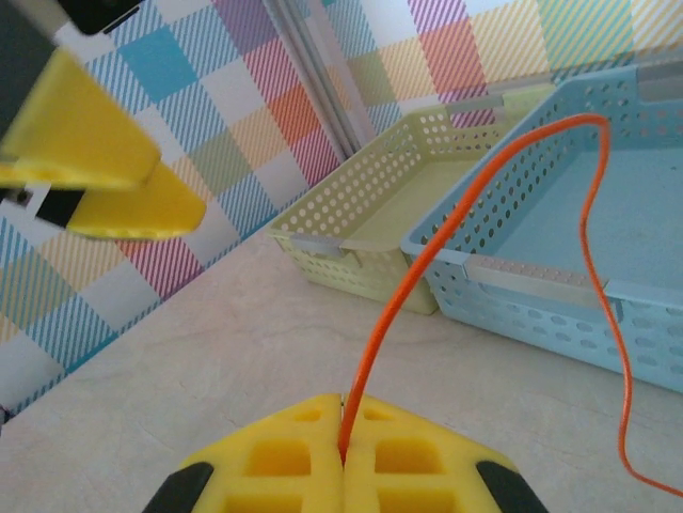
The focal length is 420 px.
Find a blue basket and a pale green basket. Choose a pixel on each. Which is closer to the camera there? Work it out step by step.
Blue basket: pixel (510, 277), depth ≈ 23.6 cm
Pale green basket: pixel (428, 160), depth ≈ 61.0 cm
Depths: 23.6 < 61.0
Closer to the camera: blue basket
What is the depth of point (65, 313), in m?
0.632
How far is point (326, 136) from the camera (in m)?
0.844
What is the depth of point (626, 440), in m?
0.220
